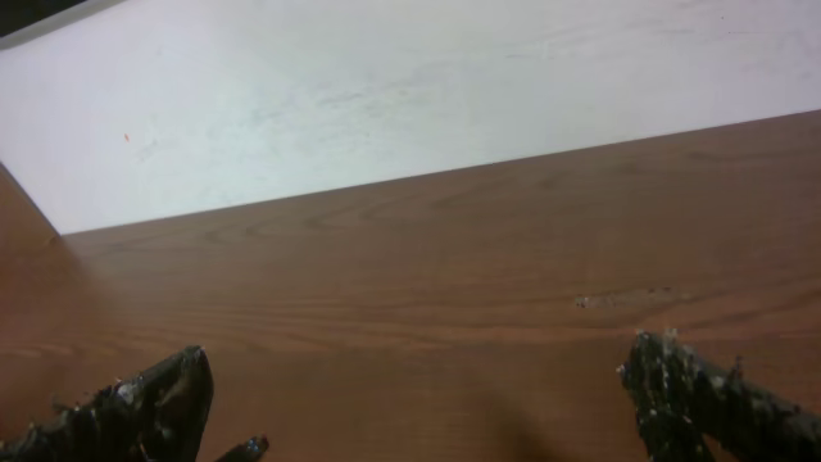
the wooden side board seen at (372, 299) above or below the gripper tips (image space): Above.
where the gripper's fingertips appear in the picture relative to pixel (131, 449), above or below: Above.
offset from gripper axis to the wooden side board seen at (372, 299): Left by 0.034 m / down by 0.156 m.
